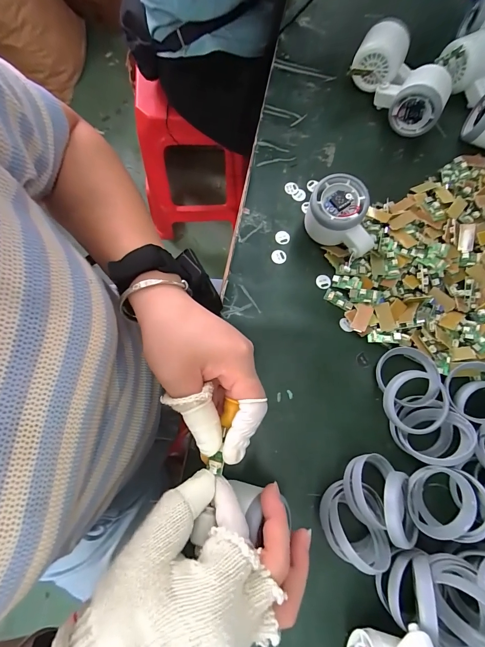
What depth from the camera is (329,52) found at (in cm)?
52.6

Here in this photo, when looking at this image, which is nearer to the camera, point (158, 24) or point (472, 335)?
point (472, 335)

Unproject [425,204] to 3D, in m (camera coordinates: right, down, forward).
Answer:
(0.225, -0.146, 0.378)

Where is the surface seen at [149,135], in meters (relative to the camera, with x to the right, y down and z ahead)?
(-0.247, -0.503, 0.822)

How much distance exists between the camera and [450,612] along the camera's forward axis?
253 millimetres

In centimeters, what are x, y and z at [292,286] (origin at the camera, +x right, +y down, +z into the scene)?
(5.6, -4.1, 34.2)

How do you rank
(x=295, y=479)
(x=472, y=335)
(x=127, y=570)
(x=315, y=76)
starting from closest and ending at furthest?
(x=127, y=570) < (x=295, y=479) < (x=472, y=335) < (x=315, y=76)

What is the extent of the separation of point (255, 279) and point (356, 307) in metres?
0.116

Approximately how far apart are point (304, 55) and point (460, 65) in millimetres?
241

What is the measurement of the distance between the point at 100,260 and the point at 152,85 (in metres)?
0.703

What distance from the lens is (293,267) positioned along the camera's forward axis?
354mm

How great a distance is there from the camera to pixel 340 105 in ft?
1.424

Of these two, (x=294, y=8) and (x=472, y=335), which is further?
(x=294, y=8)

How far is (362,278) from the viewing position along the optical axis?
34.9cm

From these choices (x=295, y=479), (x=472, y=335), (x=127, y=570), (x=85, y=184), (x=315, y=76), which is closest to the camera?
(x=127, y=570)

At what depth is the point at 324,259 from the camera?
35.6cm

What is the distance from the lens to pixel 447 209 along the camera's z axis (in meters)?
0.374

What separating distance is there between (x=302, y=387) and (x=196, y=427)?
134 millimetres

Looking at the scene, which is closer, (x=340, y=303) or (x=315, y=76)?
(x=340, y=303)

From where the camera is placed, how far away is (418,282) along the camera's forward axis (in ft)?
1.148

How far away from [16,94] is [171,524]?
1.006 feet

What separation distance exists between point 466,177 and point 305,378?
0.345 metres

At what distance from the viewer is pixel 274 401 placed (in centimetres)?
31.3
